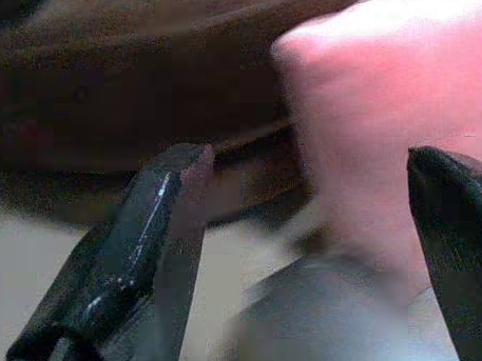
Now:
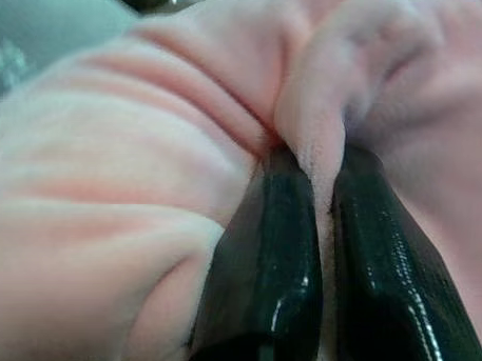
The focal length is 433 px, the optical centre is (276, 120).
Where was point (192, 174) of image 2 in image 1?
out of view
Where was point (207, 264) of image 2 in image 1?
moved
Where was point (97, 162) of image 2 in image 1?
out of view
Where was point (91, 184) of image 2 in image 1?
out of view
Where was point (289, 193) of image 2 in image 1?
on the gripper
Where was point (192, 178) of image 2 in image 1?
out of view
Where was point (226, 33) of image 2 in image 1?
out of view
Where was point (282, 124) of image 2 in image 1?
out of view
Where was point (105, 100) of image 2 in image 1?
out of view
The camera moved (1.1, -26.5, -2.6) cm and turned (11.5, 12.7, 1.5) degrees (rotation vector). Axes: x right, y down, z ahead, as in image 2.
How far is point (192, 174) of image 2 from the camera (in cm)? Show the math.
Same point in image 1: out of view, so can't triangulate
Estimated depth ~ 8.7 cm
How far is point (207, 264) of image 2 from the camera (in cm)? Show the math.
Same point in image 1: it moved, so can't triangulate
Estimated depth ~ 6.5 cm
